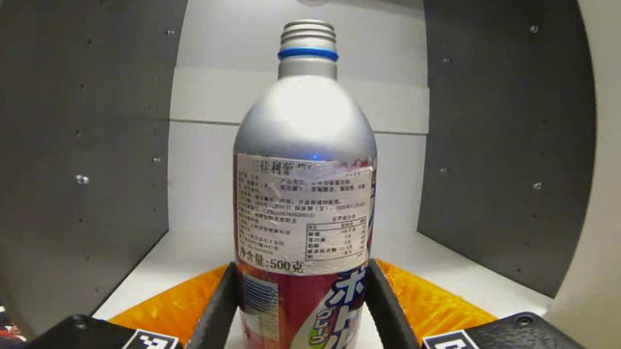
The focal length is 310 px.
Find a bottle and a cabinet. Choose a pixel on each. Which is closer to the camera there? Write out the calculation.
Bottle: at (305, 205), depth ≈ 9.5 cm
Cabinet: at (82, 99), depth ≈ 15.2 cm
Compare the depths: 9.5 < 15.2
Closer: bottle
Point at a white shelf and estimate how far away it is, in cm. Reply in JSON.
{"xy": [468, 275], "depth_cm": 24.7}
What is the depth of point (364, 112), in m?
0.402
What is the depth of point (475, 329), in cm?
6.6
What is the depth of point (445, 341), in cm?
6.4
